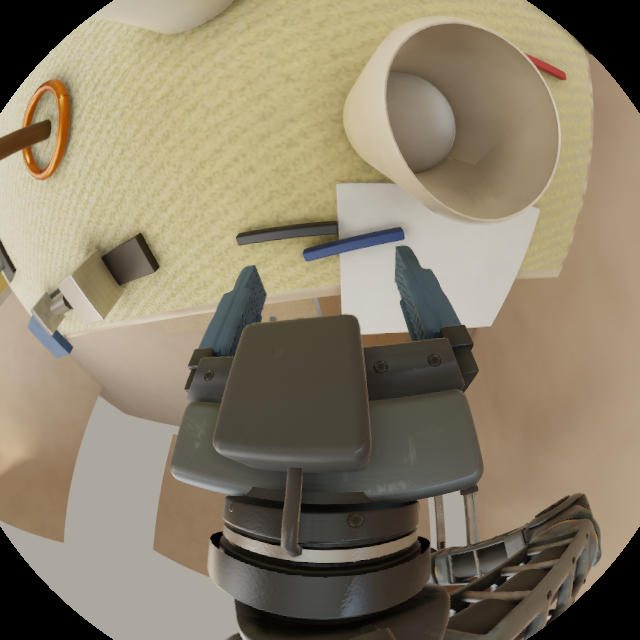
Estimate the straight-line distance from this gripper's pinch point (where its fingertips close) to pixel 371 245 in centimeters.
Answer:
5.8

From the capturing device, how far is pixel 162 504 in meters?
2.956

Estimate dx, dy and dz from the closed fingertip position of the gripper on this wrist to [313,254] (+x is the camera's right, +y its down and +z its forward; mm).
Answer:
(-10, -23, 38)

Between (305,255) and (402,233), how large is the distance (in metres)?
0.085

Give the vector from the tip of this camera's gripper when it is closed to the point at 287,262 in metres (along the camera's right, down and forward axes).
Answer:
(-0.035, -0.021, 0.059)

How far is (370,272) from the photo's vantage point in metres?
0.216

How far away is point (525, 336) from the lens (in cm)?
82.9

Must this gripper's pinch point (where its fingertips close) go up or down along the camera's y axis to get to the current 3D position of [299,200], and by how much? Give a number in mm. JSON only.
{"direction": "up", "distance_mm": 64}

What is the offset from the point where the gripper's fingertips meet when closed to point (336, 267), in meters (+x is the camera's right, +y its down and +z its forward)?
(0.012, -0.017, 0.062)

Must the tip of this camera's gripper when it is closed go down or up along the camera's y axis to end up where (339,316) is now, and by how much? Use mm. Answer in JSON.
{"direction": "down", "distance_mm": 33}

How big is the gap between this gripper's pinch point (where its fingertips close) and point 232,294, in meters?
0.065

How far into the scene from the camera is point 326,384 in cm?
4.3

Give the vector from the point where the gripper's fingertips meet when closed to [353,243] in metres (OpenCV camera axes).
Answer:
(0.024, -0.030, 0.029)

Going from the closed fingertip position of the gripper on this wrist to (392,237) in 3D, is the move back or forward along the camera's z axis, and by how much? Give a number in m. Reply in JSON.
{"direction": "forward", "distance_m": 0.023}

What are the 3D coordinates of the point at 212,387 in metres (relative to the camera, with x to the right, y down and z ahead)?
(-0.038, 0.024, 0.073)

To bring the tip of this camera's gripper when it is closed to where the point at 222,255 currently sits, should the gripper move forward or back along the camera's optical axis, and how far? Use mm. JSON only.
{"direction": "forward", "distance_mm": 52}

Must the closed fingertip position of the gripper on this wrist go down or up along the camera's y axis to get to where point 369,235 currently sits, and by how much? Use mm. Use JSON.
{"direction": "up", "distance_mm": 37}

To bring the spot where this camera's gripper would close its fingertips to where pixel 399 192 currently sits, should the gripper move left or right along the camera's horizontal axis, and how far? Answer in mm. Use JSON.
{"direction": "right", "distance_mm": 60}
